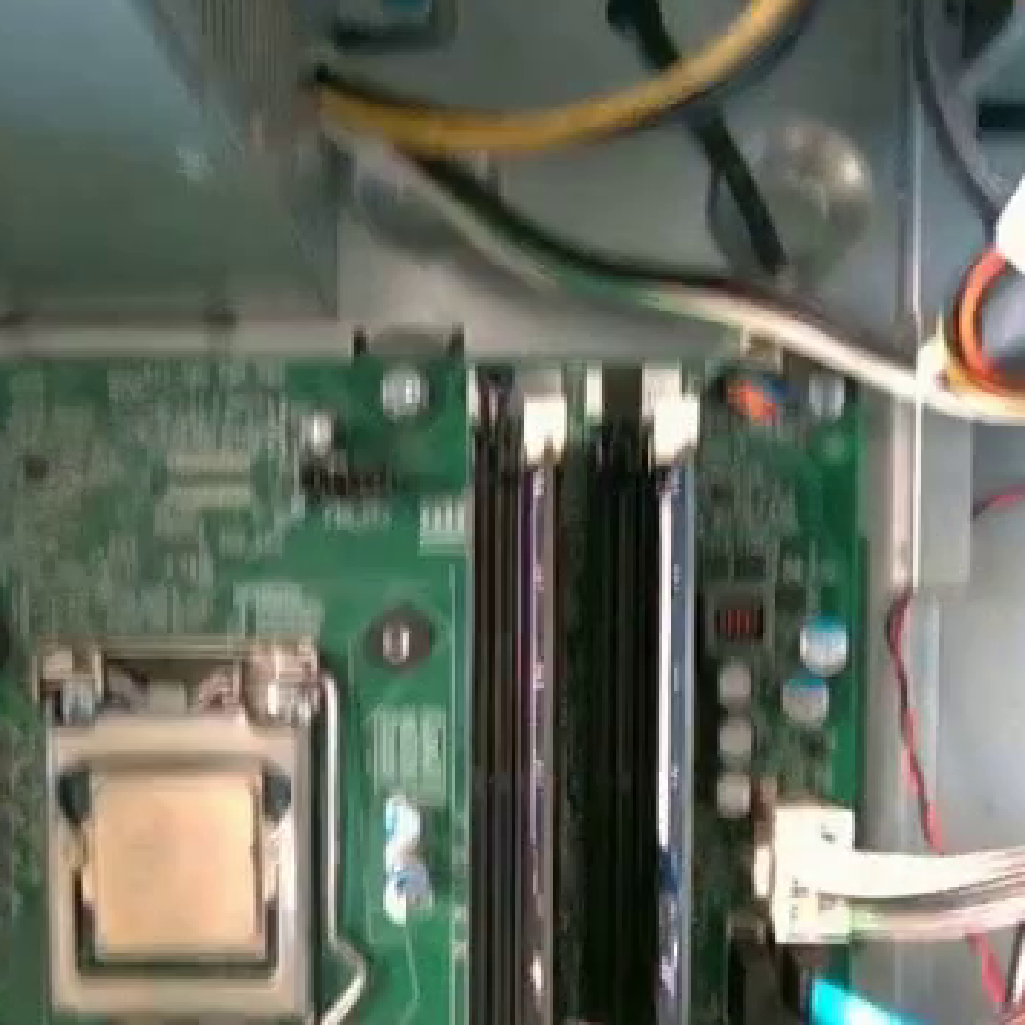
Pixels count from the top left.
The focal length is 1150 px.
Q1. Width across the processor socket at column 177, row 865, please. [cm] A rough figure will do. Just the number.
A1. 5

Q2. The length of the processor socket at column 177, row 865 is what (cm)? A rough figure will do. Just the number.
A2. 7

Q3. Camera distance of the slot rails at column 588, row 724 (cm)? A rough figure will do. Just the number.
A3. 20

